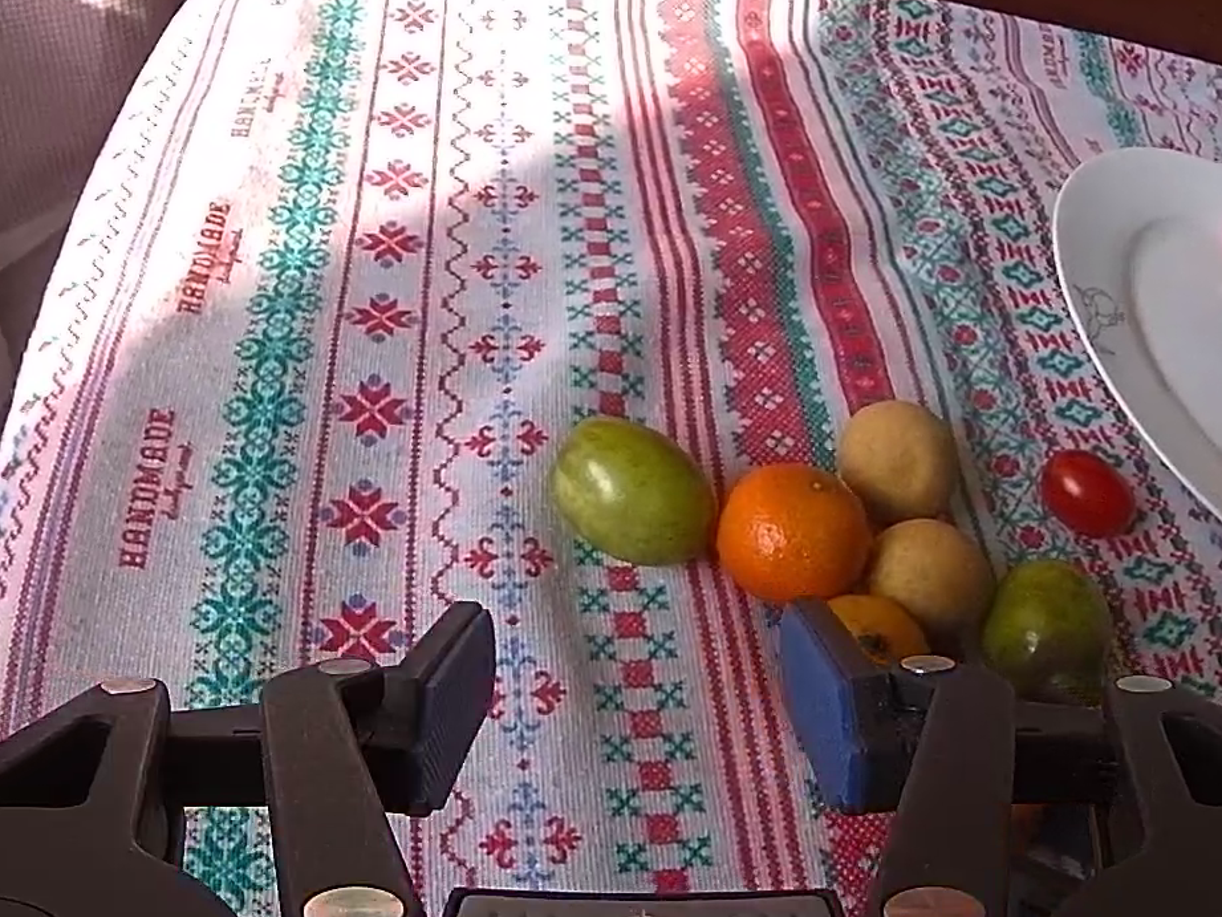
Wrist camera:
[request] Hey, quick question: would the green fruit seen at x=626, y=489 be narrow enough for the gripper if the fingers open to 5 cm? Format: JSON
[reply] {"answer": true}
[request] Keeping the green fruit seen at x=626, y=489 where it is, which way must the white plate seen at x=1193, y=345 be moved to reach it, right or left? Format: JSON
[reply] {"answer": "left"}
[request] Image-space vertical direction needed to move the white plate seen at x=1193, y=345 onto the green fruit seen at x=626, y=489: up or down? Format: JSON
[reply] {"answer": "down"}
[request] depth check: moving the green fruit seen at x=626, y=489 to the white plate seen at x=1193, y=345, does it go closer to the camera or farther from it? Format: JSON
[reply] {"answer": "farther"}
